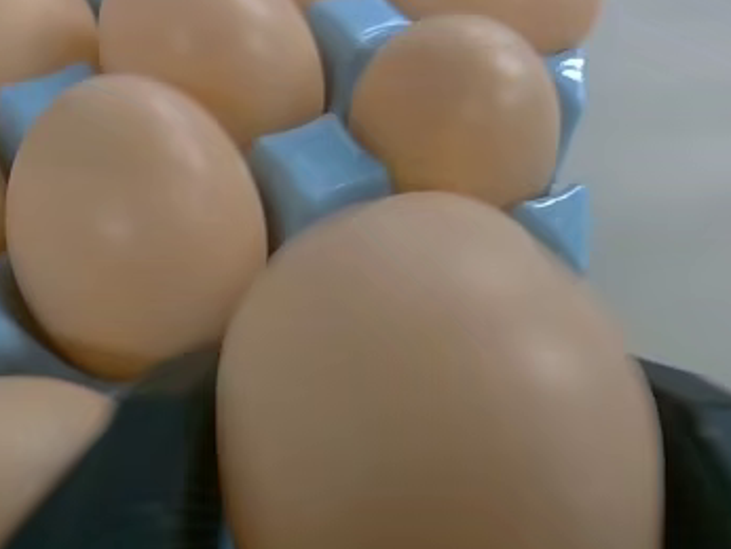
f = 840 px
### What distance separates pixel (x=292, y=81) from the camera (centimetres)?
approximately 15.6 centimetres

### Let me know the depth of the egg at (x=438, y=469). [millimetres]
approximately 66 millimetres

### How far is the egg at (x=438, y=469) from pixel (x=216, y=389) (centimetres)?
approximately 2.5 centimetres

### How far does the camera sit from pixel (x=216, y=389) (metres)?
approximately 0.080 metres

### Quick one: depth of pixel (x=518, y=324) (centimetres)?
approximately 7.2 centimetres

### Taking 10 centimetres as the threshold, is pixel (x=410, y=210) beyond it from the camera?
no

